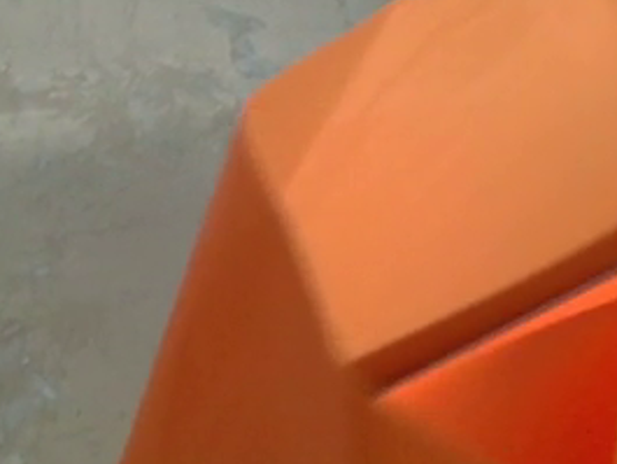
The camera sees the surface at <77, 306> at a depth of 311 mm.
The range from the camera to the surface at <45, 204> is 336 mm.
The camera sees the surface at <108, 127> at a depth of 376 mm.
